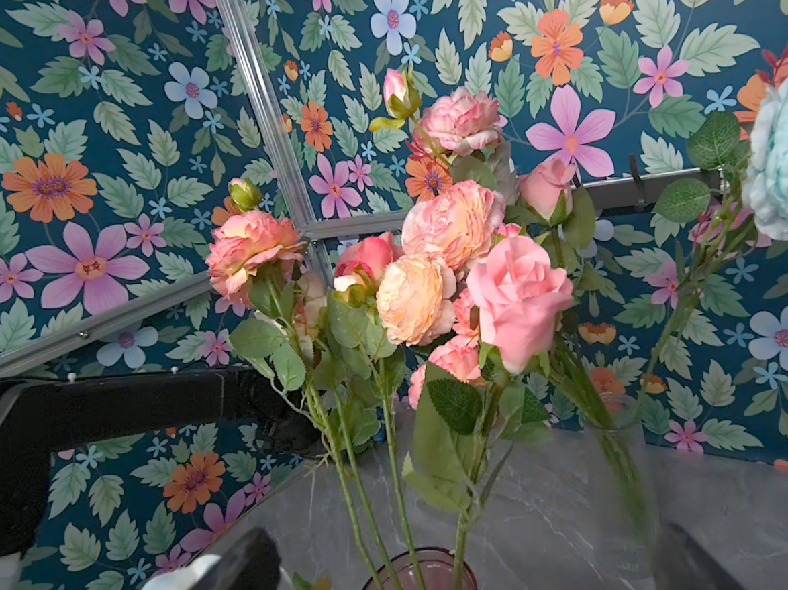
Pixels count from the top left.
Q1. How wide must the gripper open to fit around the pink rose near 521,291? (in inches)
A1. 1.9 inches

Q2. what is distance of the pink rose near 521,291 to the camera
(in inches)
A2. 8.6 inches

